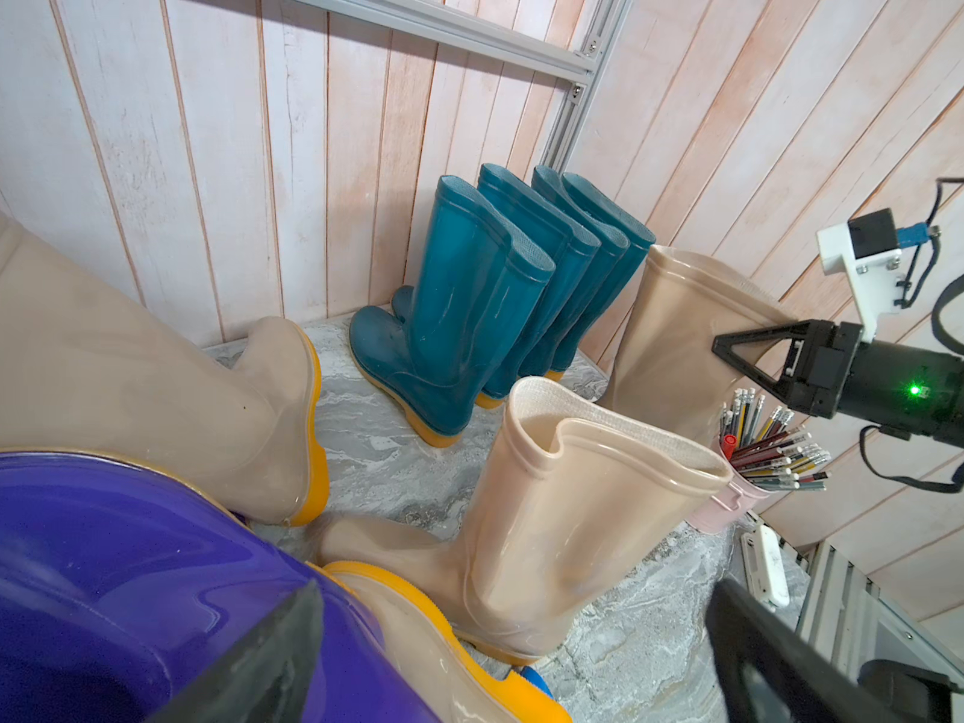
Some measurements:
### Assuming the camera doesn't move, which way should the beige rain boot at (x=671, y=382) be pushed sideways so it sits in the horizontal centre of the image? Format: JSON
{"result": "left"}

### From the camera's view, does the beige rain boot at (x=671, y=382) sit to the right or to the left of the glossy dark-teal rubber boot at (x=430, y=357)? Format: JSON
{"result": "right"}

